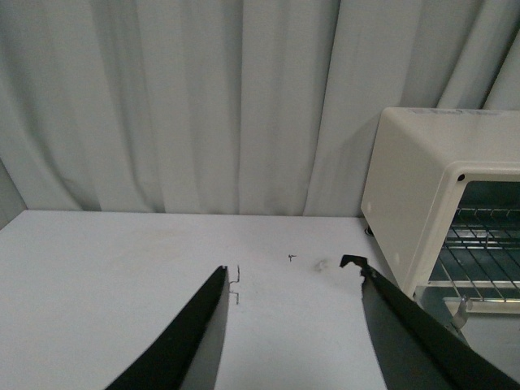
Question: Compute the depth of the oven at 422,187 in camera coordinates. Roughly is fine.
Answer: Maybe 35 cm.

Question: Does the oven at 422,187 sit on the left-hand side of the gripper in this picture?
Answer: No.

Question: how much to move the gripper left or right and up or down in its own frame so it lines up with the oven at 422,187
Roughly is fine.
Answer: It's 17 cm right and 9 cm down in the gripper's frame.

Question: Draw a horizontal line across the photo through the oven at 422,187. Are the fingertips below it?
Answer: Yes.

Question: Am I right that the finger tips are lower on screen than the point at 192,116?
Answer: Yes.

